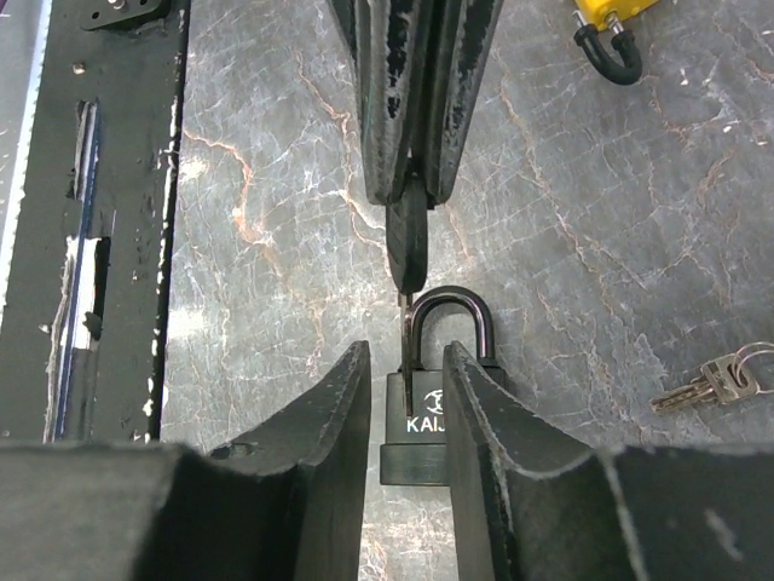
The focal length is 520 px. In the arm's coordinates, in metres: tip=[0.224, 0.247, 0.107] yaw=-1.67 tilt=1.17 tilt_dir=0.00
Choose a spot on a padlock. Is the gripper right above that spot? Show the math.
Padlock: at (413, 453)
Going straight down, the gripper lands at: (460, 384)
Error right in the picture ~ -0.016 m
Error up in the picture ~ -0.030 m
Picture right, in the arm's axes = (cos(yaw), sin(yaw)) = (cos(-1.67), sin(-1.67)) = (-0.099, -0.995)
Picture up, in the arm's axes = (-sin(yaw), cos(yaw)) = (0.995, -0.099)
Move = error right * picture right + error up * picture up = -0.016 * (-0.099, -0.995) + (-0.030) * (0.995, -0.099) = (-0.028, 0.019) m
New position = tip + move = (0.224, 0.247) + (-0.028, 0.019) = (0.196, 0.266) m
Distance to move = sqrt((-0.028)**2 + 0.019**2) = 0.034 m
Lined up (within 0.02 m)? 0.034 >= 0.02, so no
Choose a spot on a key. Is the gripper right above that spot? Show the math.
Key: at (722, 386)
Going straight down, the gripper lands at: (460, 384)
Error right in the picture ~ 0.108 m
Error up in the picture ~ -0.005 m
Picture right, in the arm's axes = (cos(yaw), sin(yaw)) = (cos(-1.67), sin(-1.67)) = (-0.099, -0.995)
Picture up, in the arm's axes = (-sin(yaw), cos(yaw)) = (0.995, -0.099)
Move = error right * picture right + error up * picture up = 0.108 * (-0.099, -0.995) + (-0.005) * (0.995, -0.099) = (-0.016, -0.107) m
New position = tip + move = (0.224, 0.247) + (-0.016, -0.107) = (0.208, 0.140) m
Distance to move = sqrt((-0.016)**2 + (-0.107)**2) = 0.108 m
Lined up (within 0.02 m)? 0.108 >= 0.02, so no
